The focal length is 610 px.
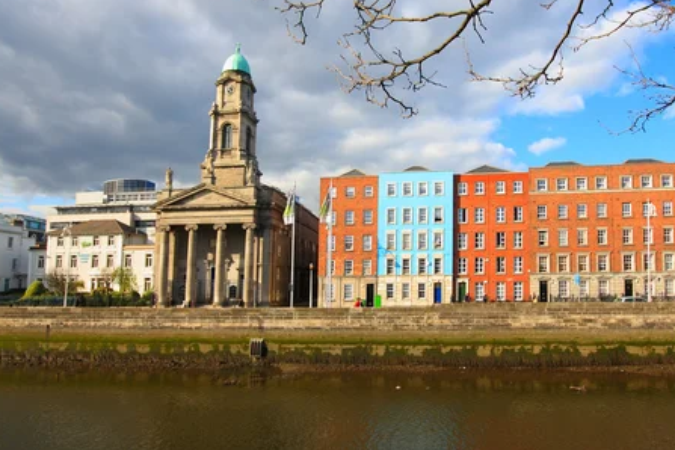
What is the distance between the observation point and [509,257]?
2265 inches

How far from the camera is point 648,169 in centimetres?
5430

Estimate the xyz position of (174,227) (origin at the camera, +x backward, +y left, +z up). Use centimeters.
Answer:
(-6772, 1782, -21)

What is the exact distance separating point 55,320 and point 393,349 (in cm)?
2714

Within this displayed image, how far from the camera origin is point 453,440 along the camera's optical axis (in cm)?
2104

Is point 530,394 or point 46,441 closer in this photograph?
point 46,441

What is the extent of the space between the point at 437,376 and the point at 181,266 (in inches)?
1687

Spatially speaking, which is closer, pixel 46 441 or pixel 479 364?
pixel 46 441

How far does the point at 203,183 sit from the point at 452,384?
42903 millimetres

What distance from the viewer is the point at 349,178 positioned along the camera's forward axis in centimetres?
6197

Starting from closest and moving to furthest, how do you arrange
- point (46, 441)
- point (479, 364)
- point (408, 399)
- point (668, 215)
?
point (46, 441), point (408, 399), point (479, 364), point (668, 215)

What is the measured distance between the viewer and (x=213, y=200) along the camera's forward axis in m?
66.5

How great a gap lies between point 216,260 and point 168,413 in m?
39.1

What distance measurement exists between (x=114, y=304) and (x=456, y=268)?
3484 centimetres

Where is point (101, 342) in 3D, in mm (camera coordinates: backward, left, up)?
(-42983, 16141, -8018)

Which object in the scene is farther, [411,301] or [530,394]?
[411,301]

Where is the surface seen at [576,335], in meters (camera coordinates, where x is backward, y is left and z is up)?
(-39.56, -15.79, -7.34)

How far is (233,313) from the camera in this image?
45.9m

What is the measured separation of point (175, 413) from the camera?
26.0 meters

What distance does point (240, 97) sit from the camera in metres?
70.8

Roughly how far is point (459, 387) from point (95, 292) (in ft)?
159

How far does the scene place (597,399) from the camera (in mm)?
27057

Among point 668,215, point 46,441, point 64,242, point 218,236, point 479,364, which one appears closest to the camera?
point 46,441
